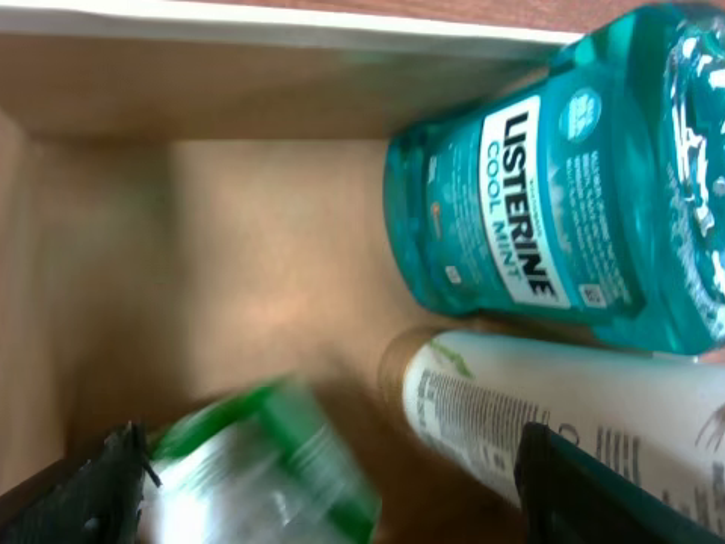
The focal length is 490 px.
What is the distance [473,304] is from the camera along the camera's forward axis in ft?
0.61

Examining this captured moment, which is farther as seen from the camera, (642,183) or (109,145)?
(109,145)

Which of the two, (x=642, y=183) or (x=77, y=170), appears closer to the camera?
(x=642, y=183)

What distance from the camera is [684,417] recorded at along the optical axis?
0.10 m

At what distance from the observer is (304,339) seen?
20.9cm

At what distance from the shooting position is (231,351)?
19.8cm

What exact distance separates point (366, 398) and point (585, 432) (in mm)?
117

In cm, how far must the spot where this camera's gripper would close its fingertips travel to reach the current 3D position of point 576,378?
7.0

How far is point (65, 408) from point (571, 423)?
169 millimetres

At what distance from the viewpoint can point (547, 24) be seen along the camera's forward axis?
0.835ft

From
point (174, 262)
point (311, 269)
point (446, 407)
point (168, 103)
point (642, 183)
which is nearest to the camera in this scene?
point (642, 183)

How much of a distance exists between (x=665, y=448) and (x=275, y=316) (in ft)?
0.47

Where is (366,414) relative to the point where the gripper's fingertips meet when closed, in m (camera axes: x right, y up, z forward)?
(0.008, -0.030, 0.124)

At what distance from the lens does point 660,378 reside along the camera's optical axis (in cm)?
11.4

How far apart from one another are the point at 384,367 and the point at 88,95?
0.15 metres

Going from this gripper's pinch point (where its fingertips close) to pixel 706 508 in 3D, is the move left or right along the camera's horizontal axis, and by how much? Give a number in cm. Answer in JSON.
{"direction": "right", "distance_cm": 6.8}

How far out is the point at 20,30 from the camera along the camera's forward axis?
90 millimetres

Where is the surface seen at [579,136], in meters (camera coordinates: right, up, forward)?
(0.051, 0.032, 0.117)

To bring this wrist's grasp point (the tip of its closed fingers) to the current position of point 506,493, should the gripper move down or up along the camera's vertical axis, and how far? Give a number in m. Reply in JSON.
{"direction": "down", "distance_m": 0.032}

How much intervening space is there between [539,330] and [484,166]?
8.2 centimetres

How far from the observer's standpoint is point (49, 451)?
6.16 inches

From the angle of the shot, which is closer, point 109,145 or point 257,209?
point 109,145

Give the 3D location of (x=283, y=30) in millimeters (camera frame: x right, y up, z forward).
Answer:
(-17, 52, 104)

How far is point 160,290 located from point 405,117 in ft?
0.37

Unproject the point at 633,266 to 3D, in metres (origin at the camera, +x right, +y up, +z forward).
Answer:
(0.060, 0.001, 0.112)

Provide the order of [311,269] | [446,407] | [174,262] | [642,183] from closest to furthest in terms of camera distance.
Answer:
1. [642,183]
2. [446,407]
3. [174,262]
4. [311,269]

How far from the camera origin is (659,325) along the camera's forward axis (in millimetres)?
114
